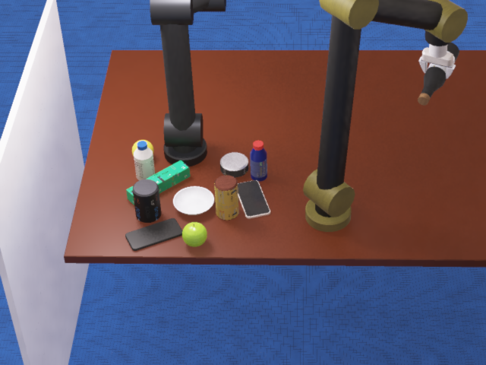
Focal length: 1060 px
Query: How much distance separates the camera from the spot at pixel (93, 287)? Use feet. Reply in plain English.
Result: Close to 13.5 feet.
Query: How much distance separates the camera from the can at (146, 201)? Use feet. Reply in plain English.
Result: Close to 9.8 feet.
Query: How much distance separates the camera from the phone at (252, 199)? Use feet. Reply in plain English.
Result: Close to 10.2 feet.
